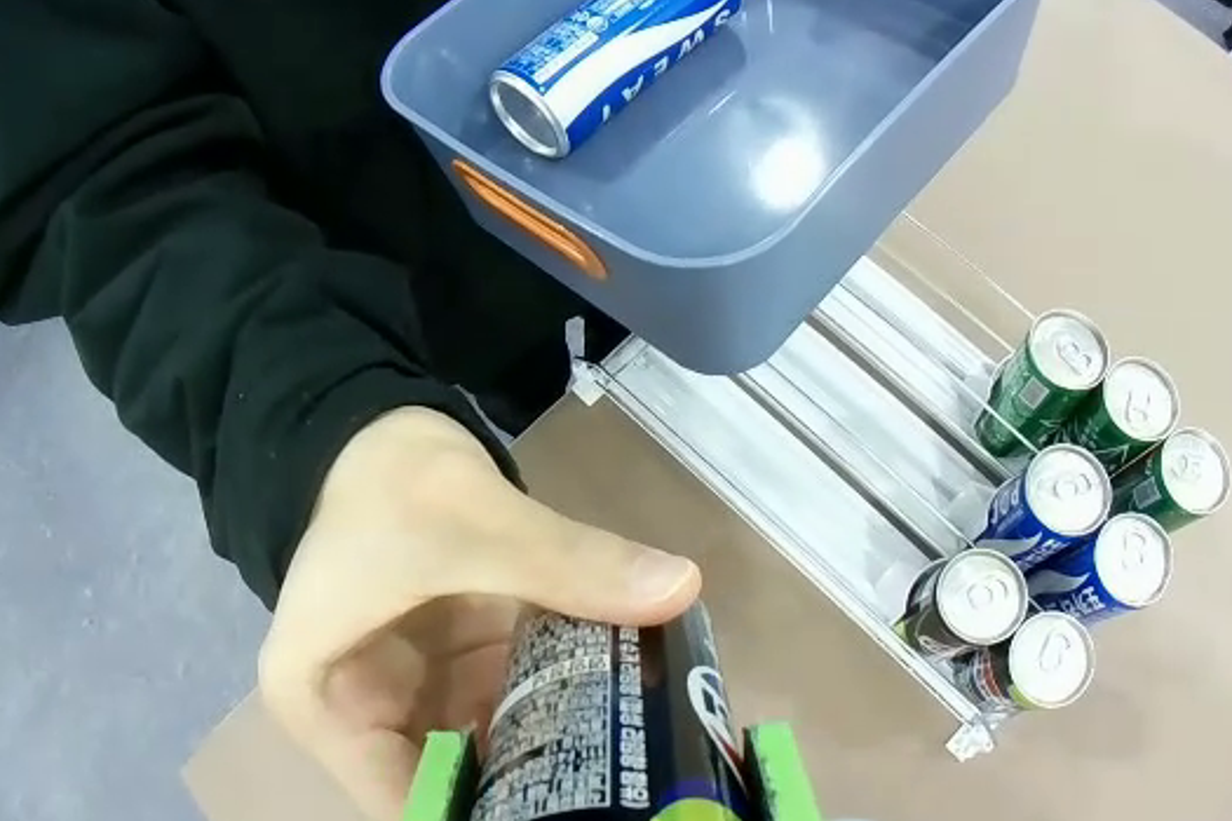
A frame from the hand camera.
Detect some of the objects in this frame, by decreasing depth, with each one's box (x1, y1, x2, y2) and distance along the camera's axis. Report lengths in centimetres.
white can rack: [577, 216, 1033, 760]; 57.5 cm
green soda can: [976, 310, 1108, 455]; 43.5 cm
green soda can: [1058, 359, 1180, 476]; 42.0 cm
blue soda can: [976, 446, 1112, 572]; 41.3 cm
green soda can: [1112, 427, 1232, 530]; 40.5 cm
blue soda can: [1028, 514, 1171, 624]; 39.8 cm

